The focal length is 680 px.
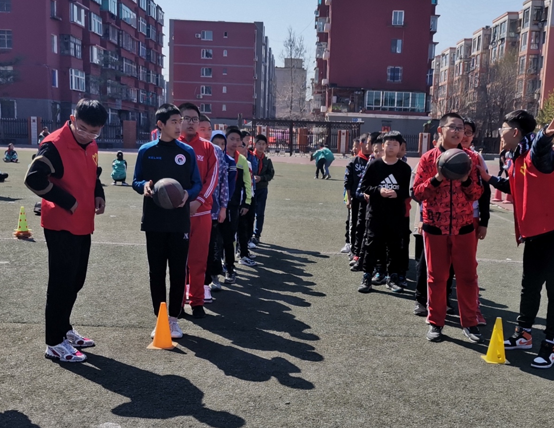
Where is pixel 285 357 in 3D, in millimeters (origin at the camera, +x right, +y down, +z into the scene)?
(80, 1283, 6020)

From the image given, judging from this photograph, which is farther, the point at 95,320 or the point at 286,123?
the point at 286,123

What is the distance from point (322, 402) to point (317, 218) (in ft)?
40.8

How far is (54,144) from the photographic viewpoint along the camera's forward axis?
18.0 feet

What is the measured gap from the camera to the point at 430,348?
6.39 metres

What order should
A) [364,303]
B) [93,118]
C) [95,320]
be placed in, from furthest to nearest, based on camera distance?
[364,303] > [95,320] > [93,118]

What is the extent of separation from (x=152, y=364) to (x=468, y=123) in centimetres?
420

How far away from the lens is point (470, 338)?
261 inches

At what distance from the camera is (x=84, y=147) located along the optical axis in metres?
5.72

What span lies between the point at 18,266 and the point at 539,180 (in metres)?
6.97

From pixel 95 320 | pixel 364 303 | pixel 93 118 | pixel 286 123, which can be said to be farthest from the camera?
pixel 286 123

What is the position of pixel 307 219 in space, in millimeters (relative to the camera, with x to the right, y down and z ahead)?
(761, 151, 16901)

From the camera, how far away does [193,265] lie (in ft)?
23.8

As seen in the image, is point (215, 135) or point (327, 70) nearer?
point (215, 135)

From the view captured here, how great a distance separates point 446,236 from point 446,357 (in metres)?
1.29

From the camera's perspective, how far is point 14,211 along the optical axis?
50.4 ft

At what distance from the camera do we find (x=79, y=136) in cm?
562

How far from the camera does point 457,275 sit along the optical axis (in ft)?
22.3

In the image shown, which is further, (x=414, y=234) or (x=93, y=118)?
(x=414, y=234)

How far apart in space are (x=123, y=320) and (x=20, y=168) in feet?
78.6

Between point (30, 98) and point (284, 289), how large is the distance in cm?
5835

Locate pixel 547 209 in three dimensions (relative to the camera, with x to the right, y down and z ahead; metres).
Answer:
(2.37, -0.04, 5.88)

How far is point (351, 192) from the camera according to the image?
1147 cm
